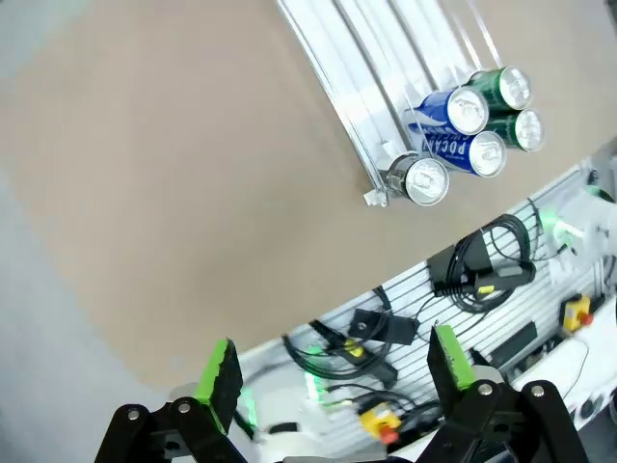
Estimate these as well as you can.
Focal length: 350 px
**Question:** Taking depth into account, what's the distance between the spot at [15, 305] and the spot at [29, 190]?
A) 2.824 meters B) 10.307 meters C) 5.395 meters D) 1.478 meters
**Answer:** D

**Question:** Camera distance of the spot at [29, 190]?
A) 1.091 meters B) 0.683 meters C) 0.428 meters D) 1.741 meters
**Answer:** C

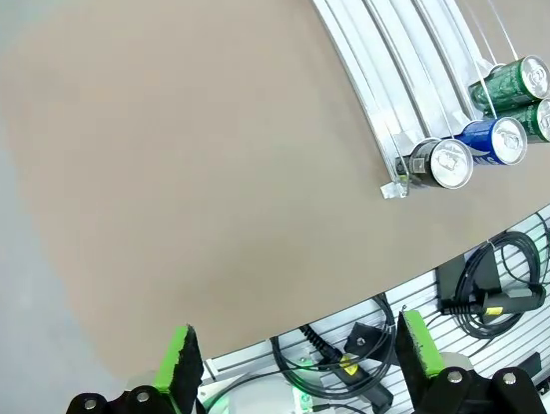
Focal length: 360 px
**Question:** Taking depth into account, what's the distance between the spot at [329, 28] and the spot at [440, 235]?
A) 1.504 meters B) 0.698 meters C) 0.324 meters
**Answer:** C

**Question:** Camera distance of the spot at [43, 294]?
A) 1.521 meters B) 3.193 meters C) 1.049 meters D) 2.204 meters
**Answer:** C

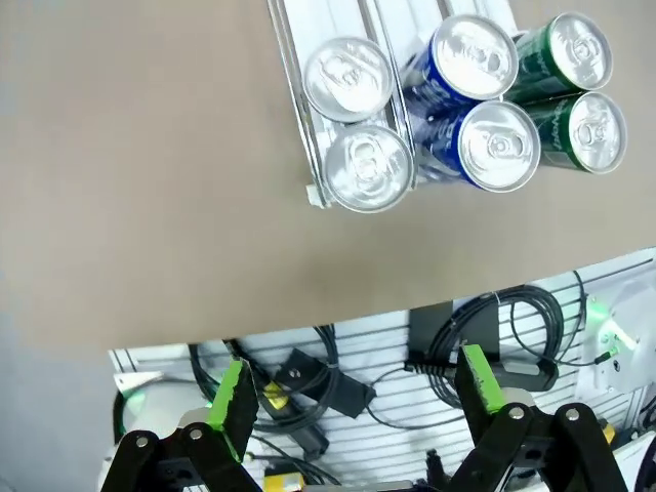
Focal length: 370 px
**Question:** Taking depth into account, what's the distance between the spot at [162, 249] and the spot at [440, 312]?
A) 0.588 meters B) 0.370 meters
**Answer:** B

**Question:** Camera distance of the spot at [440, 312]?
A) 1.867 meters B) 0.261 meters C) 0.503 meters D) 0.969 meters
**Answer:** C

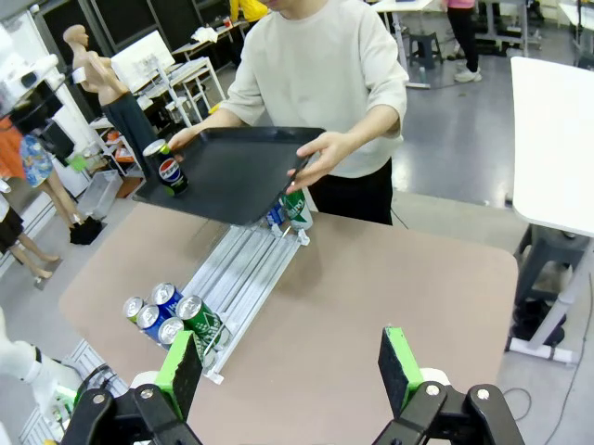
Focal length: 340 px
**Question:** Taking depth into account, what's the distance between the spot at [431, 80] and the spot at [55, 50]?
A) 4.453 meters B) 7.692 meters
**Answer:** A

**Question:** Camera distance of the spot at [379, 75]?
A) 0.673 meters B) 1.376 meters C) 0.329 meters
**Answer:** A

